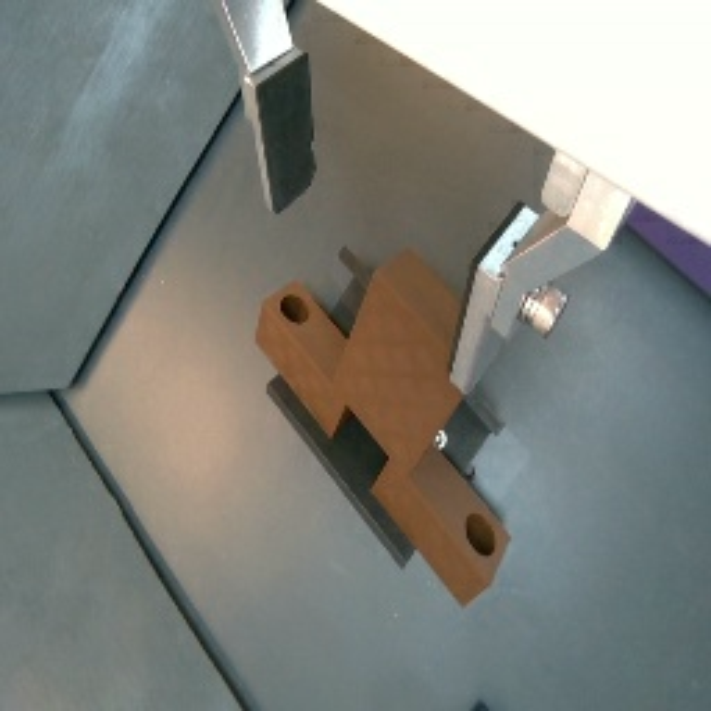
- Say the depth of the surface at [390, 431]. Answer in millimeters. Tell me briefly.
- The depth is 239 mm.
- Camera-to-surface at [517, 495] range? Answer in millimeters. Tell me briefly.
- About 273 mm.
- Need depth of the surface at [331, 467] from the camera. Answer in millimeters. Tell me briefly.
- 267 mm, roughly.
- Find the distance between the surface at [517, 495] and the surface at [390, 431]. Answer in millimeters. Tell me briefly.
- About 97 mm, straight-line.
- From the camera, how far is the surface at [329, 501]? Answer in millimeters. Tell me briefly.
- 305 mm.
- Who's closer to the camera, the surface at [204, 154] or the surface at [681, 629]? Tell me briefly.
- The surface at [681, 629], by the look of it.
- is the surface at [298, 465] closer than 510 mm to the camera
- yes
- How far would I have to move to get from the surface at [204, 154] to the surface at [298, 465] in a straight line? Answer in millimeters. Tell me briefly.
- Roughly 201 mm in a straight line.
